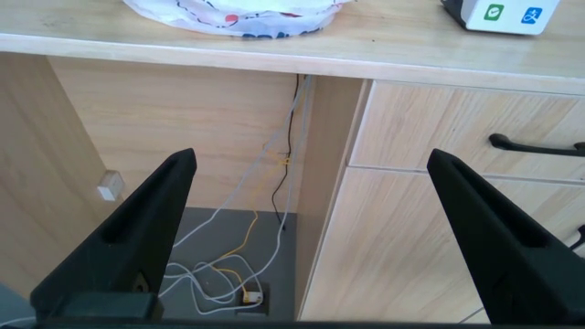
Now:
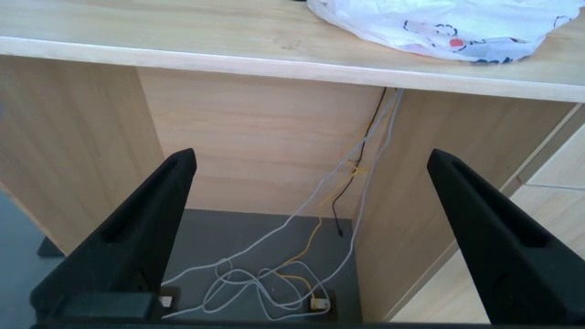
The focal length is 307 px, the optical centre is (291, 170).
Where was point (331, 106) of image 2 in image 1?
[250, 97]
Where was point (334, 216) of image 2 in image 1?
[274, 209]
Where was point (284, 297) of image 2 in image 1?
[217, 290]
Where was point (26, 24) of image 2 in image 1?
out of view
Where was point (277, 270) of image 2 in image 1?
[213, 264]
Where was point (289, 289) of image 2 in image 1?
[223, 282]
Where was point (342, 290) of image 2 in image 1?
[276, 283]
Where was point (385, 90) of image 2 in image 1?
[299, 80]
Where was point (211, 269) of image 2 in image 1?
hidden
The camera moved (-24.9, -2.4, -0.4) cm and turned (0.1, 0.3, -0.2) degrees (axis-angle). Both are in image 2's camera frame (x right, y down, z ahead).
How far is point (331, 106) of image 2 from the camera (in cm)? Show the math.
Same point in image 1: (250, 97)
Lens distortion: small
Without the rotation = (250, 97) rotated by (-0.1, -0.3, 0.2) degrees = (249, 97)
Shift in x = 249 - 331 = -82 px
Pixels from centre = 249 - 291 = -42 px
Depth = (focal length * move right - pixels from centre * move ahead) / shift = (307 * (-24.9) - (-42) * (-0.4)) / (-82) = (-7644.3 - 16.8) / (-82) = -7661.1 / (-82) = 93.4 cm
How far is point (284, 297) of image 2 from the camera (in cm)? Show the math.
Same point in image 1: (217, 290)
Lens distortion: small
Without the rotation = (217, 290) rotated by (-0.1, -0.3, 0.2) degrees = (215, 291)
Shift in x = 215 - 284 = -69 px
Pixels from centre = 215 - 291 = -76 px
Depth = (focal length * move right - pixels from centre * move ahead) / shift = (307 * (-24.9) - (-76) * (-0.4)) / (-69) = (-7644.3 - 30.4) / (-69) = -7674.7 / (-69) = 111.2 cm
